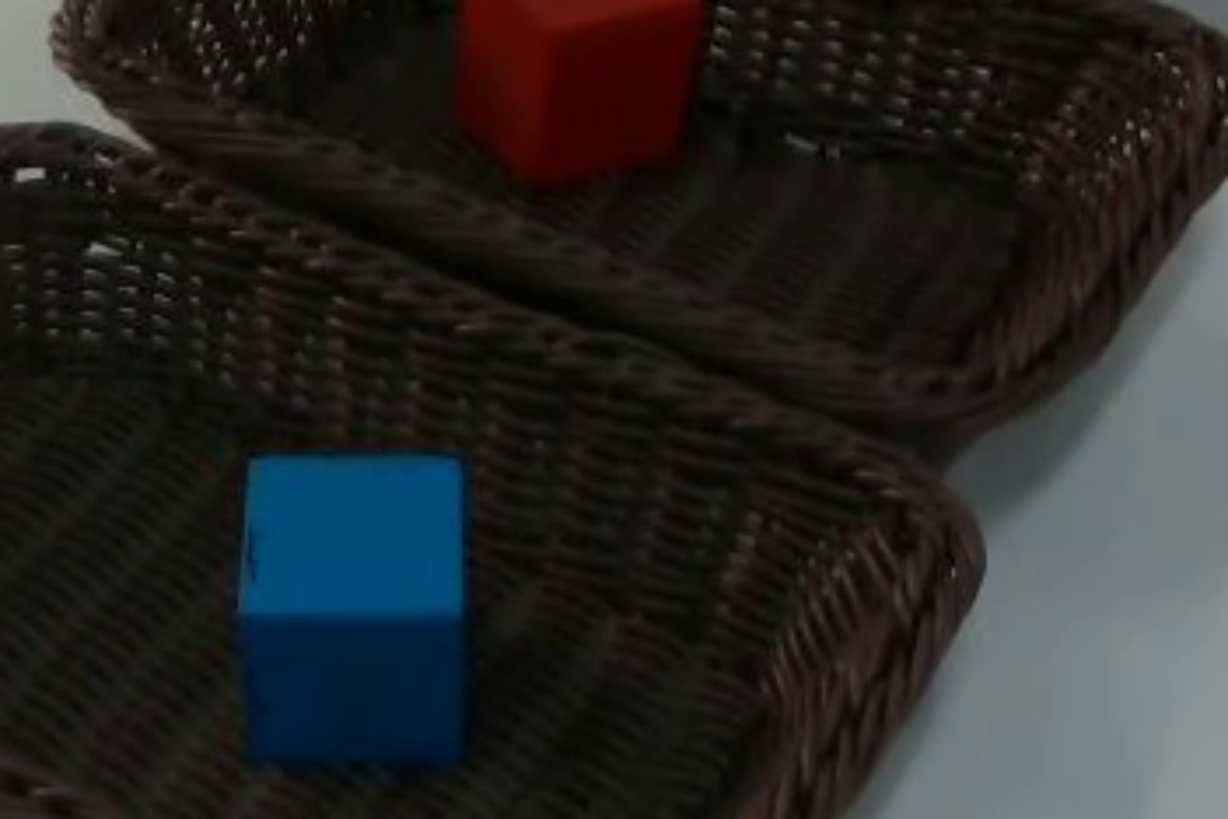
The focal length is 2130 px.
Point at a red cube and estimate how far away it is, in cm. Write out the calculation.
Location: (586, 50)
Edges: (456, 56), (694, 56)
Size in the image = 694 - 456 = 238 px
True size ≈ 6.8 cm
Depth = focal length × true size / size in the image = 2130 × 6.8 / 238 = 60.9 cm
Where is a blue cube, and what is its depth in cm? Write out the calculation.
Location: (358, 603)
Edges: (353, 453), (353, 764)
Size in the image = 764 - 453 = 311 px
True size ≈ 7.1 cm
Depth = focal length × true size / size in the image = 2130 × 7.1 / 311 = 48.6 cm
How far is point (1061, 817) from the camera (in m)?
0.488
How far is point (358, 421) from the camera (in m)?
0.545
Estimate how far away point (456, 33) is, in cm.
67.9
